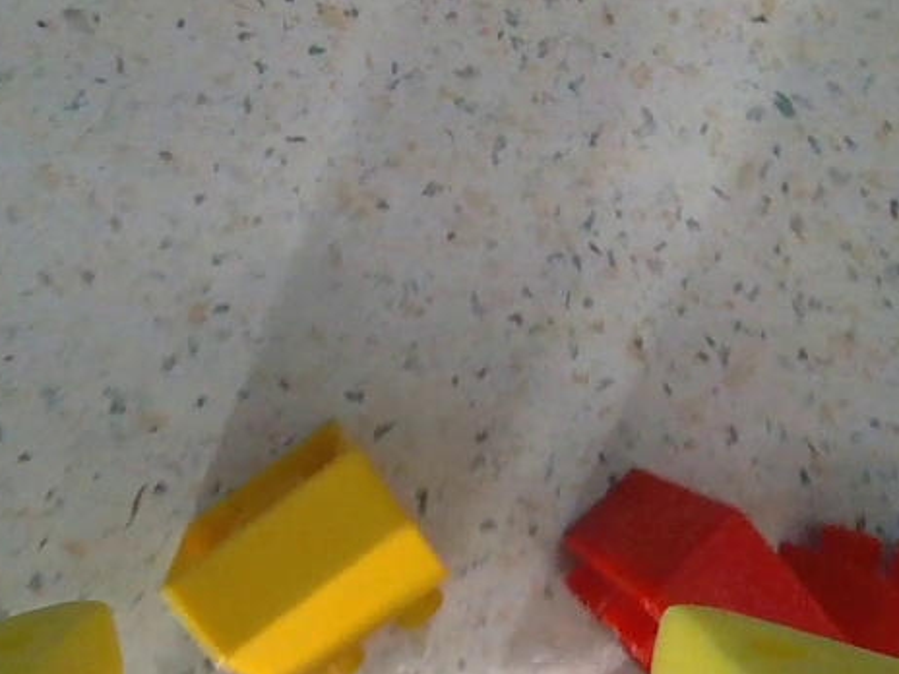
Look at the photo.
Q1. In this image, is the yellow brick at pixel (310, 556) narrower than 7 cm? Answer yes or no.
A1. Yes

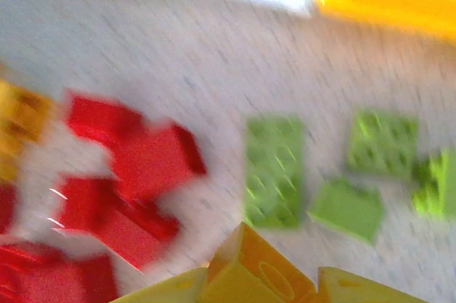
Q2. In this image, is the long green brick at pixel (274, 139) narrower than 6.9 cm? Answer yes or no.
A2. Yes

